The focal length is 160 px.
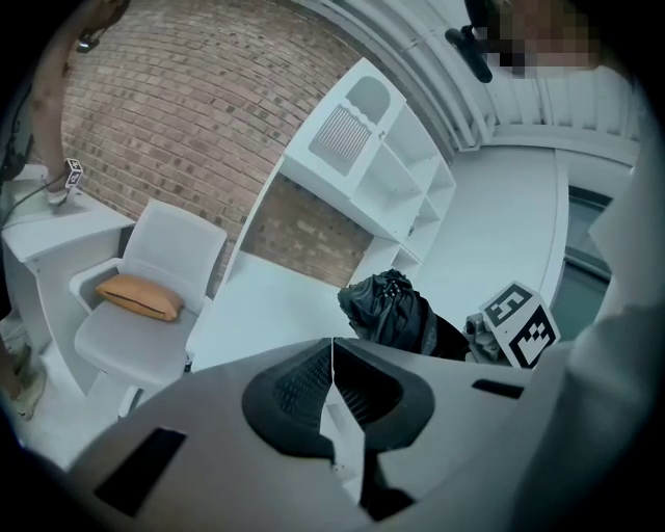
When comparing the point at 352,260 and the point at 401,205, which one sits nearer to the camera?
the point at 401,205

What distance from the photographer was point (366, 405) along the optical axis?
0.234 feet

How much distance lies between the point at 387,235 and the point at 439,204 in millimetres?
553

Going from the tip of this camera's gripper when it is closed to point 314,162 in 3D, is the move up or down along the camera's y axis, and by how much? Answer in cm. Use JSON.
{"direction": "up", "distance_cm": 40.0}

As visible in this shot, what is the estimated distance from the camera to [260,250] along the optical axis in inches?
31.38

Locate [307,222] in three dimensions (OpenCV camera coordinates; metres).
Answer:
(-0.139, -0.231, 0.862)

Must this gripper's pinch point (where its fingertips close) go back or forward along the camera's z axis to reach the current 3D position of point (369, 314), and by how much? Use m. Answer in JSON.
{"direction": "forward", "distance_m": 0.022}

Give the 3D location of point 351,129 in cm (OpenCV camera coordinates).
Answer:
(7.7, -52.3, 49.9)

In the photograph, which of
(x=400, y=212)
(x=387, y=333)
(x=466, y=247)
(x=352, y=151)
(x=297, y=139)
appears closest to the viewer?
(x=387, y=333)

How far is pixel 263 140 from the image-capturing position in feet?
2.041

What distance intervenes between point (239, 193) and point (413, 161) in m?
1.090

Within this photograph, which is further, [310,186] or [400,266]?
[400,266]

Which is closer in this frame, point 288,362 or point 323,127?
point 288,362

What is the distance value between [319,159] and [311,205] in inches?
14.20

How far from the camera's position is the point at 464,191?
1.107 metres

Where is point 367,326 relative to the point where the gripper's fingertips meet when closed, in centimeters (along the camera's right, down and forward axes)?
(2.4, 0.3, 2.3)

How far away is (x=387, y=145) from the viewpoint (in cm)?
58.5

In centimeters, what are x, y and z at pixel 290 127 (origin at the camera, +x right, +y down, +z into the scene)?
(-21.3, -70.5, 64.7)

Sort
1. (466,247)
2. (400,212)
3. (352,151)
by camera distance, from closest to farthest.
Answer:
(352,151) < (400,212) < (466,247)

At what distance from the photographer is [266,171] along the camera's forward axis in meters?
0.686

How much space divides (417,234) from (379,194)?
376 millimetres

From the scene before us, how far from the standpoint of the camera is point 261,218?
0.749 metres

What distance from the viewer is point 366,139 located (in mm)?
535

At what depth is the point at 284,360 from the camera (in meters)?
0.073

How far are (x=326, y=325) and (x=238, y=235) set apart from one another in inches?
24.08

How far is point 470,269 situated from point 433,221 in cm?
45.8

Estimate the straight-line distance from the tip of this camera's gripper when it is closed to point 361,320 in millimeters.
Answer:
30
